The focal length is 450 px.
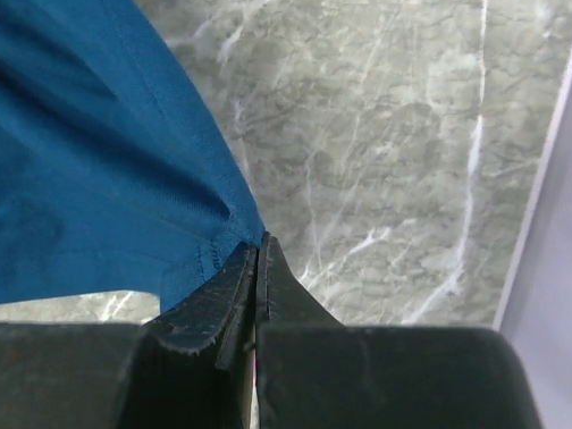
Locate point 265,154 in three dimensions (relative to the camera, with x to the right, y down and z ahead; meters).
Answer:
(-0.011, -0.032, 0.241)

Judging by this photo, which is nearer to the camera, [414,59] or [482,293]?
[414,59]

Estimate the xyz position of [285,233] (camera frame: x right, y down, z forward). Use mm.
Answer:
(0, 10, 253)

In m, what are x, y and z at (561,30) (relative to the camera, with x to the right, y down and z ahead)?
(0.145, -0.097, 0.231)

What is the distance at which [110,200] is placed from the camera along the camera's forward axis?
8.87 inches

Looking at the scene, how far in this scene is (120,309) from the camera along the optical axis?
0.853ft

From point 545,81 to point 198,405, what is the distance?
0.836 feet

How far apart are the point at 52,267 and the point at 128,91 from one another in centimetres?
10.9

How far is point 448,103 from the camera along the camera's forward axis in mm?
239

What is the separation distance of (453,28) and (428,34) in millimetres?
13

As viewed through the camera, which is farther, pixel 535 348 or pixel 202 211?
pixel 535 348

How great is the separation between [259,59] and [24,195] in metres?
0.14

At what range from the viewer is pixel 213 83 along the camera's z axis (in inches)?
9.04

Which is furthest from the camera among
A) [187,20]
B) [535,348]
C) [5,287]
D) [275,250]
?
[535,348]

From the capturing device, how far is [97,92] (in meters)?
0.21

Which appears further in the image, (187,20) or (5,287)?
(5,287)

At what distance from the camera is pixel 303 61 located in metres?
0.23

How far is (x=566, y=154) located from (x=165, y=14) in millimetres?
230

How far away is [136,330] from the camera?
0.114 ft

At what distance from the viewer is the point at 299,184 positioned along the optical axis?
246 millimetres

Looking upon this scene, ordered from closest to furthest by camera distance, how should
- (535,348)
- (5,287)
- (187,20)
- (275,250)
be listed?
(275,250)
(187,20)
(5,287)
(535,348)

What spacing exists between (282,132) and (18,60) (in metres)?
0.13

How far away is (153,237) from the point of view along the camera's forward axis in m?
0.23
